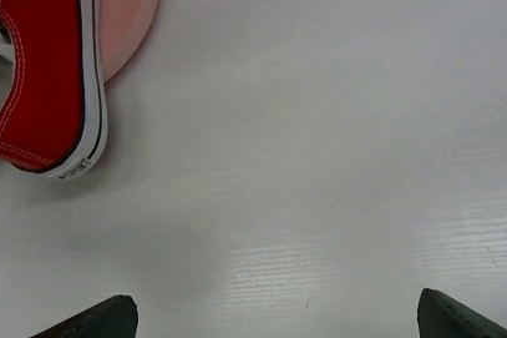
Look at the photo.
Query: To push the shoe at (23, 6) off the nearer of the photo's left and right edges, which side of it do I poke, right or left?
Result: right
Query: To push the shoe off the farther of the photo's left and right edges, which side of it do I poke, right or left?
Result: left
